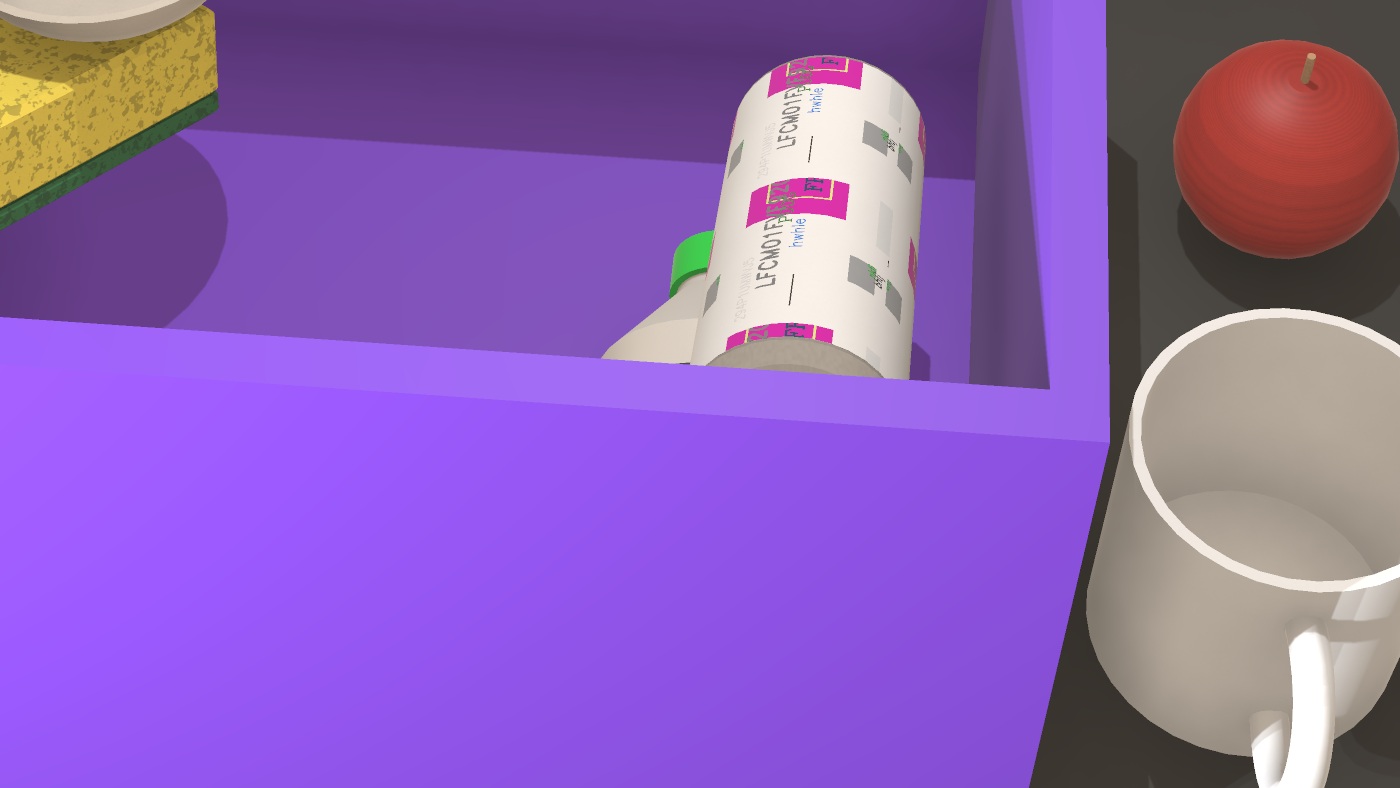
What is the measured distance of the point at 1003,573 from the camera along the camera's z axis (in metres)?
0.496

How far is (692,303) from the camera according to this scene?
676 millimetres

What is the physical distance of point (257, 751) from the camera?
1.932 feet

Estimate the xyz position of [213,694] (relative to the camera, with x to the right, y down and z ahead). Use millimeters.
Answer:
(-110, 68, 567)

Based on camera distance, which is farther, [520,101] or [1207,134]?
[520,101]

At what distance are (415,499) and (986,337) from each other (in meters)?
0.218

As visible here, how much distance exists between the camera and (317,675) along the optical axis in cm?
55.6

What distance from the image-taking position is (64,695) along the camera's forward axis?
574 millimetres

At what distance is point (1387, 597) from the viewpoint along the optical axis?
60.5 cm

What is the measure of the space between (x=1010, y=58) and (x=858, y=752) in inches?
7.48

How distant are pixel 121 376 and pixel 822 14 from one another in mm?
369

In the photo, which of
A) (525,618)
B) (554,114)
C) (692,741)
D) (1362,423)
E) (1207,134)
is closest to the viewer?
(525,618)

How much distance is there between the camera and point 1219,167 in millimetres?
726

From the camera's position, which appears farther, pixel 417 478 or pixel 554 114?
pixel 554 114

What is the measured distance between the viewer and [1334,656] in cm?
62.3

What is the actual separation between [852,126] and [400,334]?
0.539 ft

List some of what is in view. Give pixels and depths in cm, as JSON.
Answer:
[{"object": "mug", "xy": [1271, 496], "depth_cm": 70.7}]

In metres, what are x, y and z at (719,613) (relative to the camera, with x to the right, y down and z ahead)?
(0.004, 0.045, 0.519)
